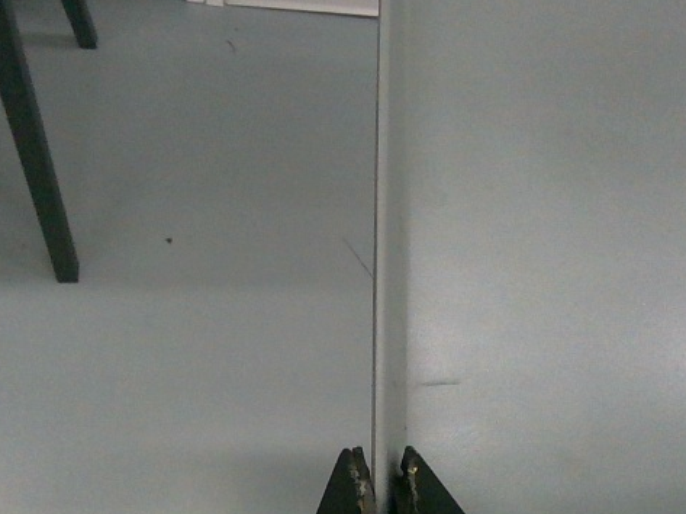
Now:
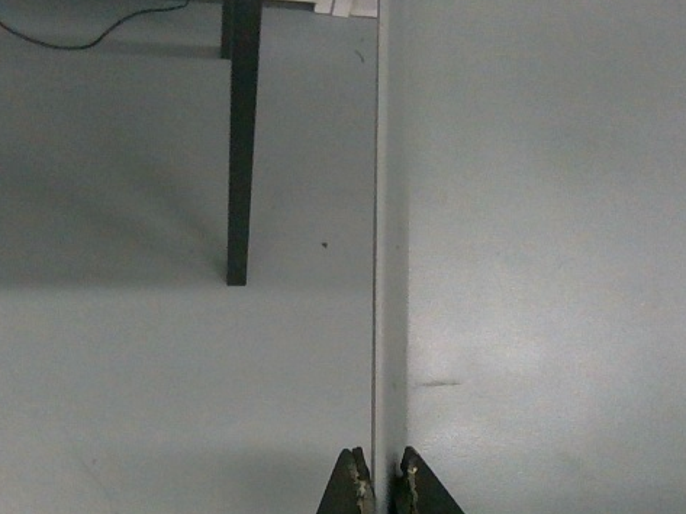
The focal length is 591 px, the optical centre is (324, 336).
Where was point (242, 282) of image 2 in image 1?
[74, 279]
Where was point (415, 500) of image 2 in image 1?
on the gripper
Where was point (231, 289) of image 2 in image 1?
[62, 287]
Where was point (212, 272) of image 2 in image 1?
[42, 268]
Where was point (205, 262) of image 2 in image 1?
[35, 258]
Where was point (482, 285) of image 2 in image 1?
moved
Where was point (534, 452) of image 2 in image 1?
moved
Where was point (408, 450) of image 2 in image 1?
on the gripper
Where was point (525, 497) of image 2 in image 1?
moved
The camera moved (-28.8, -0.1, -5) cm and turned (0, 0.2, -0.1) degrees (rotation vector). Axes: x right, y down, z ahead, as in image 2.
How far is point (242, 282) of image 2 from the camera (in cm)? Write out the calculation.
Same point in image 1: (74, 279)
Lens distortion: small
Without the rotation = (74, 279) rotated by (0, -0.2, 0.1) degrees = (72, 278)
Parallax in x = 72 - 242 = -170 px
Pixels from centre = 72 - 324 = -252 px
Depth = (focal length * move right - pixels from centre * move ahead) / parallax = (591 * (-28.8) - (-252) * (-5)) / (-170) = (-17020.8 - 1260) / (-170) = -18280.8 / (-170) = 107.5 cm
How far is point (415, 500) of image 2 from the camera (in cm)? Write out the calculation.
Same point in image 1: it moves with the camera, so can't triangulate
Depth by eye: about 8.2 cm
